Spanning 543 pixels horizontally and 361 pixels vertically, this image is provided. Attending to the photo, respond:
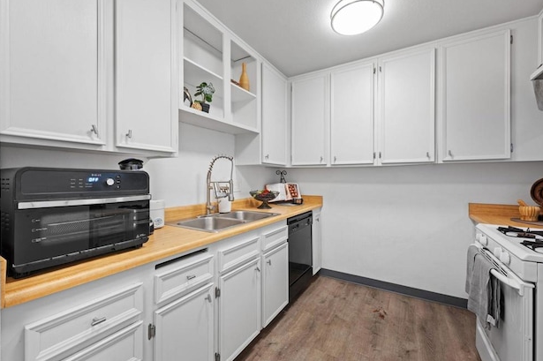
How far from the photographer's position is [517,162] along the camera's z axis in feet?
6.88

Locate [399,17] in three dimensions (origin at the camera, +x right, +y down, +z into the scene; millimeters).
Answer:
(970, -1238, 1821)

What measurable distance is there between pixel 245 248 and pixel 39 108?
4.15 ft

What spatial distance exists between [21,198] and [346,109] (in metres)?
2.55

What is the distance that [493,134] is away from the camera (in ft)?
6.34

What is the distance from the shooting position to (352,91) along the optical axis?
253cm

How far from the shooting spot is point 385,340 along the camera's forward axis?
1.83 meters

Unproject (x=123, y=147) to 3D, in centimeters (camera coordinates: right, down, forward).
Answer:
(-77, -17, 123)

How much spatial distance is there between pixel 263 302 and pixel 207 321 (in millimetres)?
586

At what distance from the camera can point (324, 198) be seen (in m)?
3.02

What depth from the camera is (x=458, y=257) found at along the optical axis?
230 cm

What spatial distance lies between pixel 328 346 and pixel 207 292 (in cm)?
108

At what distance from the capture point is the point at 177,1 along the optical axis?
5.04 ft

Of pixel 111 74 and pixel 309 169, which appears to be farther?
pixel 309 169

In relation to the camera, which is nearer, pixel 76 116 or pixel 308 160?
pixel 76 116

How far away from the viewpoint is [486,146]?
1959 millimetres

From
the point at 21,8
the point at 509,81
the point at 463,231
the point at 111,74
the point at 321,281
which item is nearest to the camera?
the point at 21,8

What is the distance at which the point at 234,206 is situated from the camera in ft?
8.24

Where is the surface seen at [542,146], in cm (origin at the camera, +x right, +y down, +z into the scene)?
(204, -25, 181)

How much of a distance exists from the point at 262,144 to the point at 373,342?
76.2 inches

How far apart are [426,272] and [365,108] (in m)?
1.81

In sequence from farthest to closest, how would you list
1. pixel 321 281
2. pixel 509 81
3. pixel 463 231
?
pixel 321 281
pixel 463 231
pixel 509 81

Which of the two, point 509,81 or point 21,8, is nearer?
point 21,8
